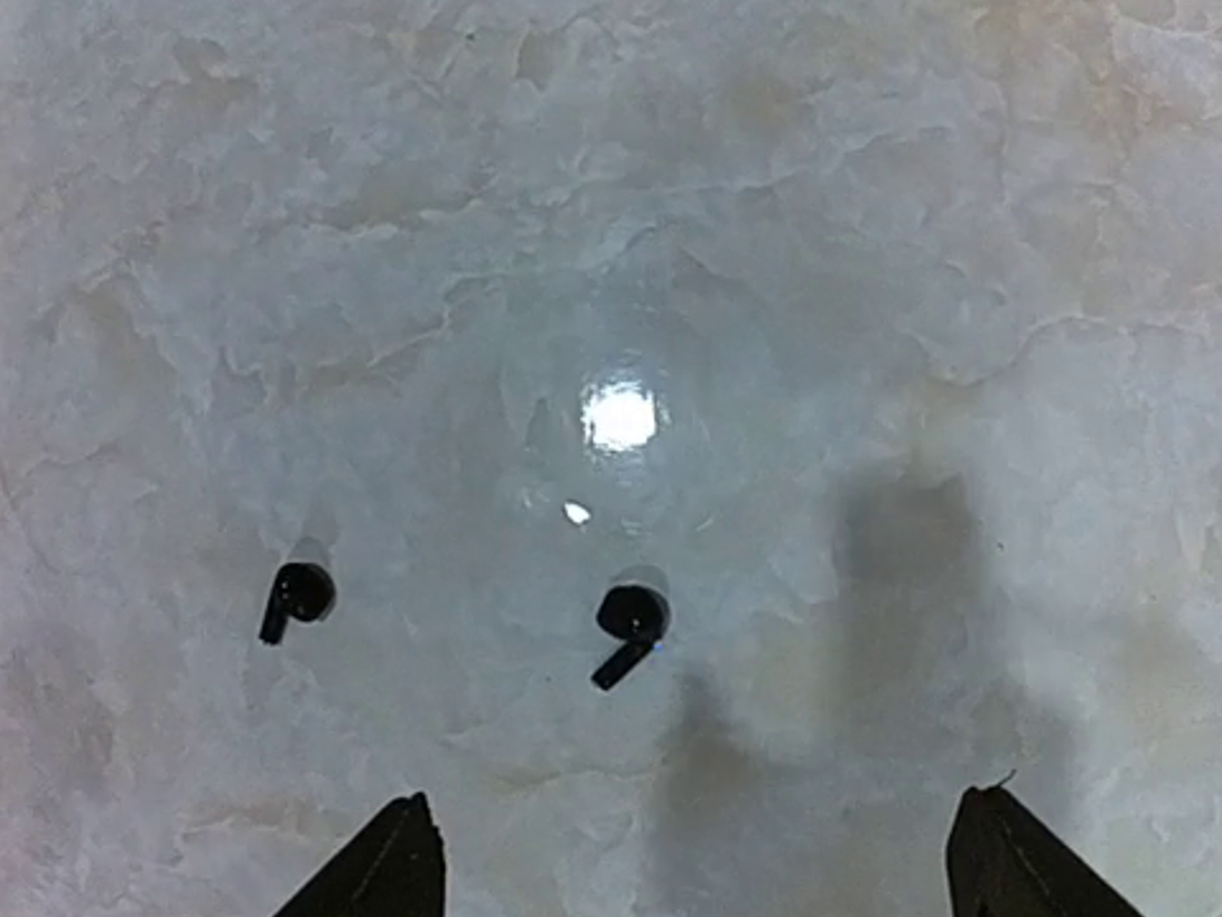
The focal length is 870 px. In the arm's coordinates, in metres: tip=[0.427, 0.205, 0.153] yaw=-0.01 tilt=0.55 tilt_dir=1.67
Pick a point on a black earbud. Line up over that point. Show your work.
Black earbud: pixel (635, 615)
Going straight down, the gripper lands at: (729, 647)
Offset right in the image ≈ -0.026 m
Offset up in the image ≈ 0.010 m
Image right, in the arm's axes = (cos(yaw), sin(yaw)) = (cos(-0.01), sin(-0.01)) = (1.000, -0.010)
Image up, in the arm's axes = (-sin(yaw), cos(yaw)) = (0.010, 1.000)
Move = offset right × image right + offset up × image up = -0.026 × (1.000, -0.010) + 0.010 × (0.010, 1.000) = (-0.026, 0.010) m
Target = tip + move = (0.427, 0.205) + (-0.026, 0.010) = (0.401, 0.215) m
Distance to move = √((-0.026)² + 0.010²) = 0.028 m
Lined up before moving (within 0.02 m)? 0.028 ≥ 0.02, so no
